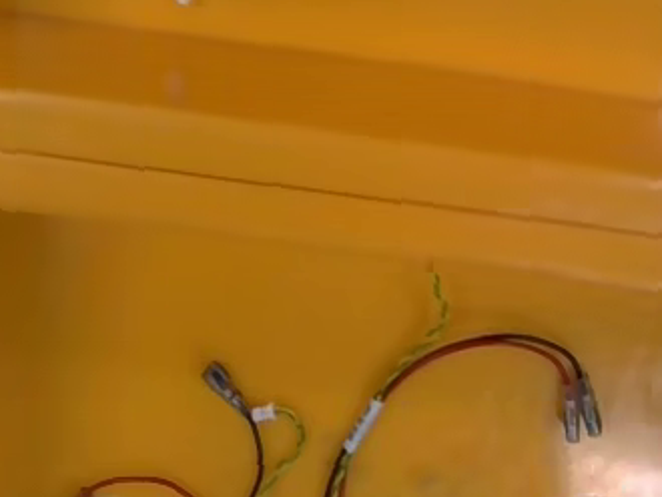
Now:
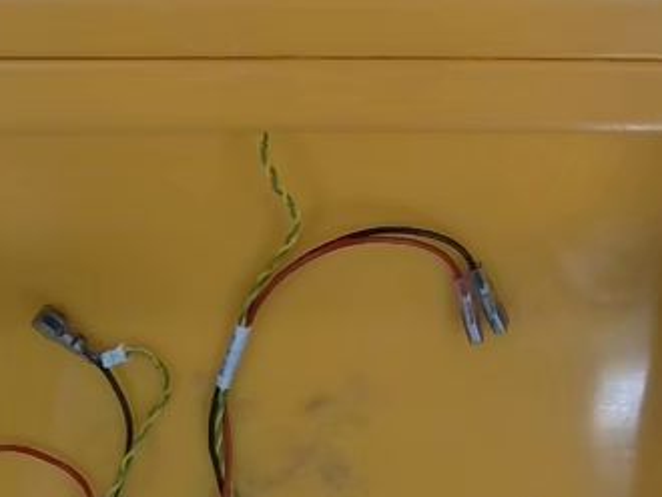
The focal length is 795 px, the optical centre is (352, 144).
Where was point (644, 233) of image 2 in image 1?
out of view
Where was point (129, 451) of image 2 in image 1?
[256, 496]
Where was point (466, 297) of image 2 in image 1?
[570, 402]
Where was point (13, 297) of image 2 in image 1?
[188, 351]
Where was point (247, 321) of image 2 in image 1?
[382, 397]
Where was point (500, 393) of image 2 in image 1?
[582, 487]
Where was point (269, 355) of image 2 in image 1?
[393, 429]
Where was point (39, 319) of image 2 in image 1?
[208, 373]
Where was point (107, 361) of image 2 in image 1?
[256, 416]
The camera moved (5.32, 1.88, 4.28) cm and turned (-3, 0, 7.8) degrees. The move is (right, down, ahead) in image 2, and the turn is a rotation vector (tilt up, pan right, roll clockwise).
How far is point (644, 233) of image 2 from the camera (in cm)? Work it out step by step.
In image 1: out of view, so can't triangulate
Estimated depth ≈ 23.6 cm
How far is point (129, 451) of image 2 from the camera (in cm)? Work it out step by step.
In image 1: (256, 496)
Lens distortion: small
Without the rotation = (256, 496) rotated by (3, 0, -7.8) degrees = (303, 457)
Disparity in x = 303 − 129 = 174 px
Pixels from centre = 303 − 352 = -49 px
Depth = (focal length × move right − pixels from centre × move ahead) / disparity = (795 × 5.32 − (-49) × 4.28) / 174 = (4229.4 − (-209.72)) / 174 = 4439.12 / 174 = 25.5 cm
